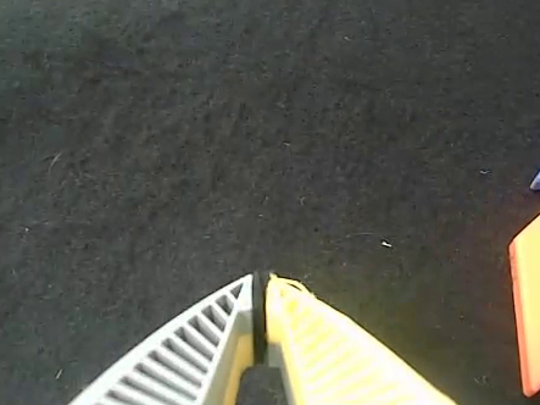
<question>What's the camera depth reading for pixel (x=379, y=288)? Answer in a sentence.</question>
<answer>The picture puts pixel (x=379, y=288) at a depth of 177 mm.</answer>
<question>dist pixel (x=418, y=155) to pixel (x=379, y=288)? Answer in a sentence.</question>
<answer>A string stretched from pixel (x=418, y=155) to pixel (x=379, y=288) would measure 53 mm.</answer>
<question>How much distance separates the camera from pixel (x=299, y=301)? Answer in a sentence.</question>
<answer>The camera is separated from pixel (x=299, y=301) by 123 mm.</answer>
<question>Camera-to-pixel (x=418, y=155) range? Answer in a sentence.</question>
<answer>The depth of pixel (x=418, y=155) is 199 mm.</answer>
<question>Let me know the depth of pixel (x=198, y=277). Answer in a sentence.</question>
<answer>The distance from the camera to pixel (x=198, y=277) is 186 mm.</answer>
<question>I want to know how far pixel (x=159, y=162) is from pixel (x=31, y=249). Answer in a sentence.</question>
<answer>The direct distance between pixel (x=159, y=162) and pixel (x=31, y=249) works out to 54 mm.</answer>
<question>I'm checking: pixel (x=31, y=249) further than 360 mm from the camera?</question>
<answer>no</answer>
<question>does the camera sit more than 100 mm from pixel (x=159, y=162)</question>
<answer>yes</answer>
